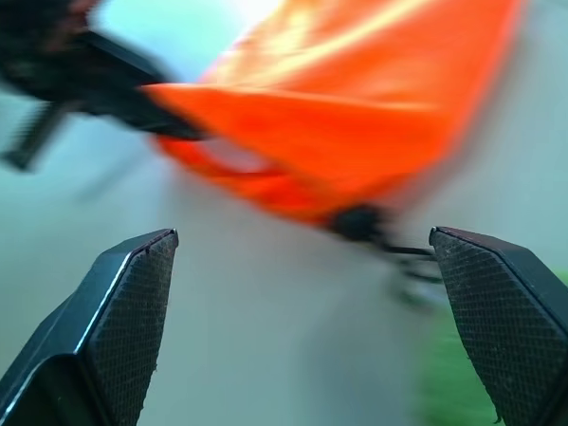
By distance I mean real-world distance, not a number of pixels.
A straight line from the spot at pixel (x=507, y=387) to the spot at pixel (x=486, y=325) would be 1.2 centimeters long.
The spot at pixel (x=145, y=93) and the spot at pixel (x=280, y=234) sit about 9.2 centimeters from each other.
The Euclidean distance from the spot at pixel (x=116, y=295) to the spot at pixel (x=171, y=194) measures 15.0 centimeters.
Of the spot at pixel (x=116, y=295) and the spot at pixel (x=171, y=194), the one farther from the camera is the spot at pixel (x=171, y=194).
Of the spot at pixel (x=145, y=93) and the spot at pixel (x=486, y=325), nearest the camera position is the spot at pixel (x=486, y=325).
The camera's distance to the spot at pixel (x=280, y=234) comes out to 17.8 centimeters.
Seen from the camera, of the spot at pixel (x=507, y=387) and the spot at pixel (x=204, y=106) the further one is the spot at pixel (x=204, y=106).
